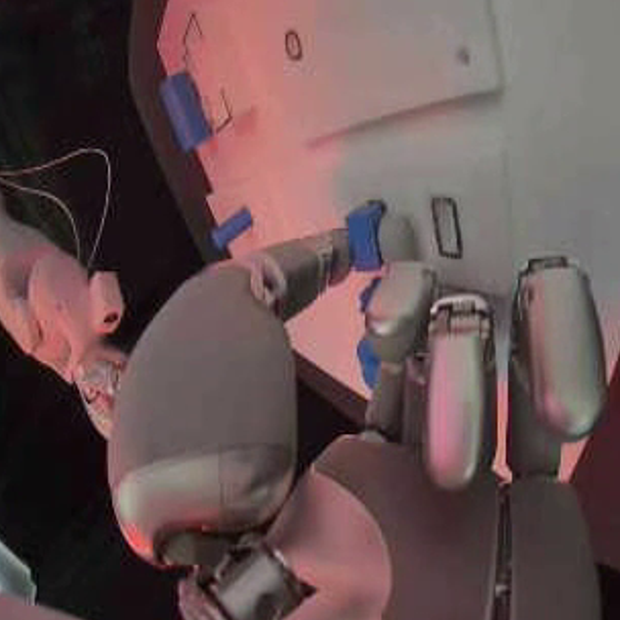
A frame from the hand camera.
is the spot at (x=408, y=143) more distant from the lens than the spot at (x=588, y=160)
Reply YES or NO.
YES
The spot at (x=378, y=43) — depth (centimeters)?
8.1 cm
What's the distance from my viewpoint to the spot at (x=353, y=5) (centimeters)?
7.8 cm
The spot at (x=227, y=133) and the spot at (x=364, y=221): which one is nearer to the camera?
the spot at (x=364, y=221)
What depth would a depth sensor at the camera report for the spot at (x=237, y=170) (centimeters)?
23.7 cm
